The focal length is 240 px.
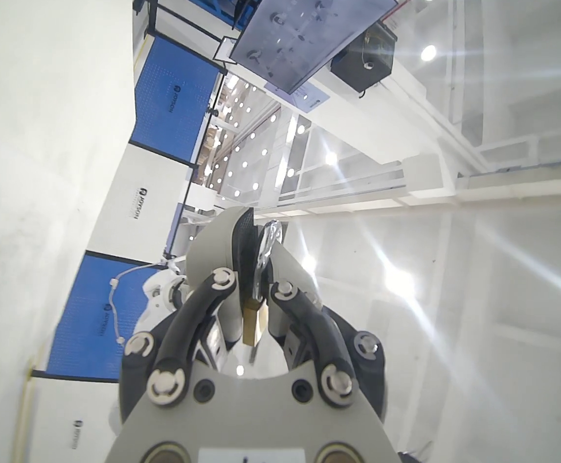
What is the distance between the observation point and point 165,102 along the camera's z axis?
2836mm

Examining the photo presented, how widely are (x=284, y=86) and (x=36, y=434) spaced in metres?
5.40

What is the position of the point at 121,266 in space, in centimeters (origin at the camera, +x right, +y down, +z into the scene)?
(-211.3, 46.1, 289.9)

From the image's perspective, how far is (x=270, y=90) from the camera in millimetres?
3483

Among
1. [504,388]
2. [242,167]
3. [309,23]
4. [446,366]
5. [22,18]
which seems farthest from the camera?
[242,167]

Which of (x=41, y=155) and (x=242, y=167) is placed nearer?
(x=41, y=155)

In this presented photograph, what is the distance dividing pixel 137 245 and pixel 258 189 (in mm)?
9634

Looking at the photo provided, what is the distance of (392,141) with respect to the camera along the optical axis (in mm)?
4480

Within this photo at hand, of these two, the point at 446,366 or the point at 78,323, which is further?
the point at 446,366

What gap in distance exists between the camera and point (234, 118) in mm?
12933

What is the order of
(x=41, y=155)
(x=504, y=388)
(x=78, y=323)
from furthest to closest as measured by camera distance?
(x=504, y=388) > (x=78, y=323) > (x=41, y=155)

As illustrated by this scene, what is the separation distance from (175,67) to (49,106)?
354.4 cm

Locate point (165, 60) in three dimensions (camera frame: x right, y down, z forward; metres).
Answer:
(-1.482, -2.207, 2.794)

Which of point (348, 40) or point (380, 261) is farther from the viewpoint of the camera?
point (380, 261)

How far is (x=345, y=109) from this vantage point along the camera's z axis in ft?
12.35

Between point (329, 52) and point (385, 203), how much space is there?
580.9 centimetres

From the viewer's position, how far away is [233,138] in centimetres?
1349.0

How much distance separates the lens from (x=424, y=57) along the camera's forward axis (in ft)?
17.29

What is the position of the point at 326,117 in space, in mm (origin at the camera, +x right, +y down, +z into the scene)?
(791, -1946, 4025)

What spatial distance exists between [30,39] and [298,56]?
2.55 m

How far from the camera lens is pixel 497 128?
463.5 cm

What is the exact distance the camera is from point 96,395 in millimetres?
2896

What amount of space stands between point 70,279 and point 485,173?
21.326ft
